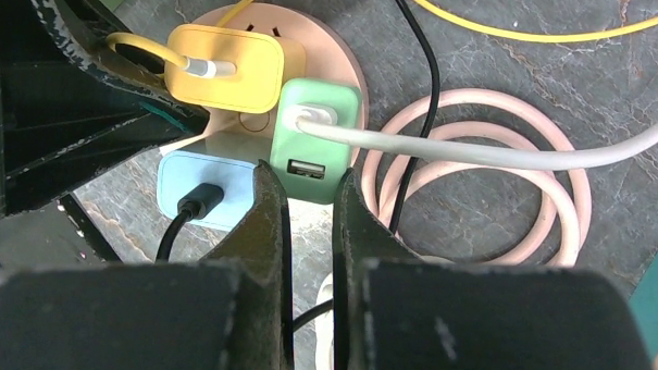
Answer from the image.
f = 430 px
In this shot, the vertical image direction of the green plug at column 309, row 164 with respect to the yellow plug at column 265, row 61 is down.
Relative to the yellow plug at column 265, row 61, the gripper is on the right.
